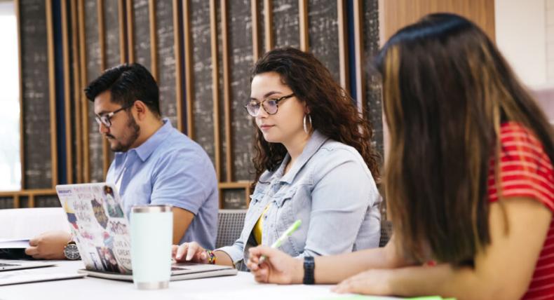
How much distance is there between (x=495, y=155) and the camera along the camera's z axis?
119 centimetres

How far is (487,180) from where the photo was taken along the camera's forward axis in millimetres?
1176

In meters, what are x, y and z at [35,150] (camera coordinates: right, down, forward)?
(-1.78, 0.00, 5.27)

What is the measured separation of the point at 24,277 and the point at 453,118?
3.79 ft

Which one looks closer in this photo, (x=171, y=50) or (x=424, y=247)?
(x=424, y=247)

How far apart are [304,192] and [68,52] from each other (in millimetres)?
3665

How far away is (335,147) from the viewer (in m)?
2.19

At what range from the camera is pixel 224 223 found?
2762 millimetres

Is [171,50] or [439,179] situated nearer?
[439,179]

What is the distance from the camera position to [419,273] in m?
1.26

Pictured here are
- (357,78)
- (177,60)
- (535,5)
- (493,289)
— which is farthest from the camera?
(177,60)

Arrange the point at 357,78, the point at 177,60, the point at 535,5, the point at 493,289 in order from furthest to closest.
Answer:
the point at 177,60 → the point at 357,78 → the point at 535,5 → the point at 493,289

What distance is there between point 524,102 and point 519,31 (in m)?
1.87

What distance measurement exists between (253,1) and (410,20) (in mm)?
1437

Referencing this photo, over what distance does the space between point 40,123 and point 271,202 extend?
3.50 meters

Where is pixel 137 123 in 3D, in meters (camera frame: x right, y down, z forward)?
(-0.62, -0.12, 3.15)

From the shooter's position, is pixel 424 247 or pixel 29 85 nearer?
pixel 424 247

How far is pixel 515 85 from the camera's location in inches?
48.5

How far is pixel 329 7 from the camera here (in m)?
3.73

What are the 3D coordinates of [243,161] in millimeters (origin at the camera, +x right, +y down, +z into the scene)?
(-200, 69, 4281)

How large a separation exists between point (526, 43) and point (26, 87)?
3.70 metres

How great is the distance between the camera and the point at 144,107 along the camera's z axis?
10.4 feet

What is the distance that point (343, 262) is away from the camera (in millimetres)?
1536
